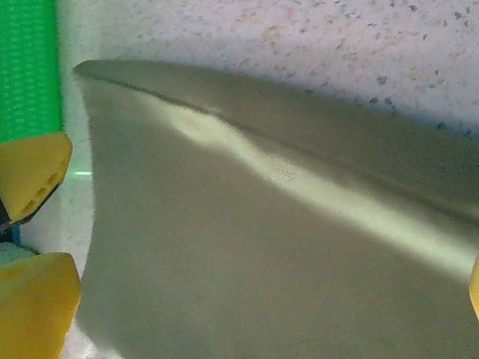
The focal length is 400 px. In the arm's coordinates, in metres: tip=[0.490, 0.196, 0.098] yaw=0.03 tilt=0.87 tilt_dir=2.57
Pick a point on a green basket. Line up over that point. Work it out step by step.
Green basket: at (0, 38)
Where the gripper would land: (403, 220)
Gap right in the picture ≈ -0.377 m
Gap up in the picture ≈ 0.116 m
Picture right, in the arm's axes = (cos(yaw), sin(yaw)) = (cos(0.03), sin(0.03)) = (1.000, 0.030)
Picture up, in the arm's axes = (-sin(yaw), cos(yaw)) = (-0.030, 1.000)
Move = gap right × picture right + gap up × picture up = -0.377 × (1.000, 0.030) + 0.116 × (-0.030, 1.000) = (-0.380, 0.105) m
Goal = tip + move = (0.490, 0.196) + (-0.380, 0.105) = (0.110, 0.301) m
Distance to move = √((-0.380)² + 0.105²) = 0.394 m
Lined up already (within 0.02 m)? 0.394 ≥ 0.02, so no
